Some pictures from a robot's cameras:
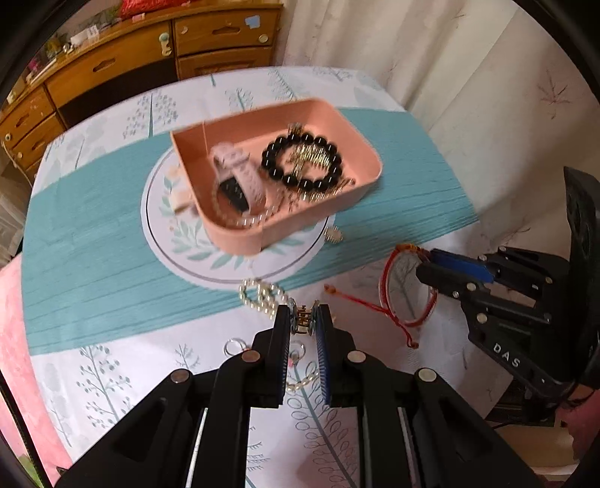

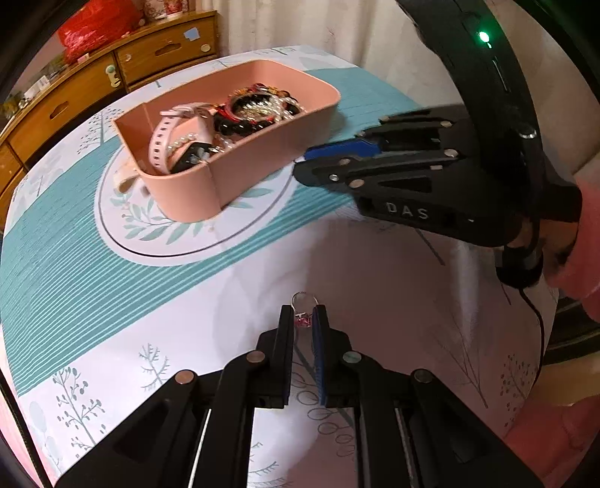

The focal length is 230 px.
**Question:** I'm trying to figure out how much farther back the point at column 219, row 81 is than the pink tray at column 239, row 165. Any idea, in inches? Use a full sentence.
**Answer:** The depth of the point at column 219, row 81 minus the depth of the pink tray at column 239, row 165 comes out to 1.7 in.

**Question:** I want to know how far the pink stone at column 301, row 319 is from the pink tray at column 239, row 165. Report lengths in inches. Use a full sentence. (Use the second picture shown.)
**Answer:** The Euclidean distance from the pink stone at column 301, row 319 to the pink tray at column 239, row 165 measures 4.0 in.

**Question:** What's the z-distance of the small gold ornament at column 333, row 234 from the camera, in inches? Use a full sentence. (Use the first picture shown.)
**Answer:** Judging by eye, the small gold ornament at column 333, row 234 is 8.5 in from the camera.

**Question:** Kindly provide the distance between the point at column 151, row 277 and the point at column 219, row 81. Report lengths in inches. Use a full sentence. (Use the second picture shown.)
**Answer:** Between the point at column 151, row 277 and the point at column 219, row 81, the distance is 7.9 in.

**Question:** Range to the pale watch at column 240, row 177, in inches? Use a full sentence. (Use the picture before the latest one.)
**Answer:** The distance from the camera to the pale watch at column 240, row 177 is 6.3 in.

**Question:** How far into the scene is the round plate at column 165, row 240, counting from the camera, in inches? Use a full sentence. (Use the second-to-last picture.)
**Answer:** In camera coordinates, the round plate at column 165, row 240 has a depth of 7.3 in.

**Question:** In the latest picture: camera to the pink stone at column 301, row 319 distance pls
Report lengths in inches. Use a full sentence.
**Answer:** Looking through the camera, the pink stone at column 301, row 319 is about 5.2 in away.

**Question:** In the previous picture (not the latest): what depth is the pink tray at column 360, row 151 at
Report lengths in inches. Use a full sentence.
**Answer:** The pink tray at column 360, row 151 is at a depth of 8.7 in.

